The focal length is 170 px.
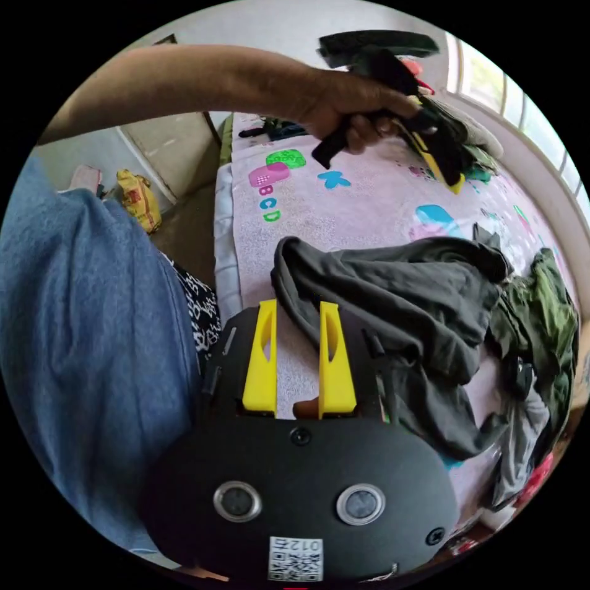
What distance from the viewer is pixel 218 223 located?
43.4 cm

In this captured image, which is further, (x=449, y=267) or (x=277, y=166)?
(x=277, y=166)

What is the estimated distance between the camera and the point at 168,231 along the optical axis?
1667 millimetres

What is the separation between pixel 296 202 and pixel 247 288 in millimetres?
263

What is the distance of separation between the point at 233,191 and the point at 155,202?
2043 mm

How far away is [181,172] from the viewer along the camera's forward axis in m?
1.591

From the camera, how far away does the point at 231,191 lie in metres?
0.477

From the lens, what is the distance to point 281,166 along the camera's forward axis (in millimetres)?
499

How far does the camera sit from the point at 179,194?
1829mm

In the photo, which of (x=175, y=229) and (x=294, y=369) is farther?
(x=175, y=229)

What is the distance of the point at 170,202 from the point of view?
1796 mm

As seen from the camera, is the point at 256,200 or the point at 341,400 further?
the point at 256,200

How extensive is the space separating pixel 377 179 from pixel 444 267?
34.4cm

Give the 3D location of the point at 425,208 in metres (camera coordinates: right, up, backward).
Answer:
(0.372, 0.250, -0.378)

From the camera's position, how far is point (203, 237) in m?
1.519

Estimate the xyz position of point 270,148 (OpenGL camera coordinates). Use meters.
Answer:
(-0.101, 0.601, -0.564)

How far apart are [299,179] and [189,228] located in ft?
5.468
